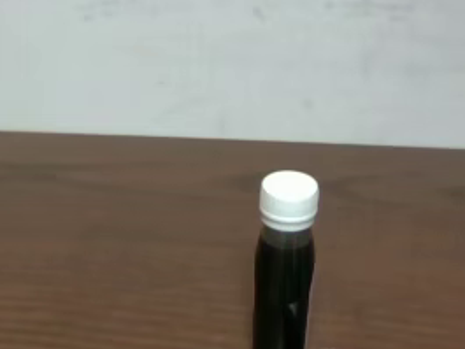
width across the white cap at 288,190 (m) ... 0.03
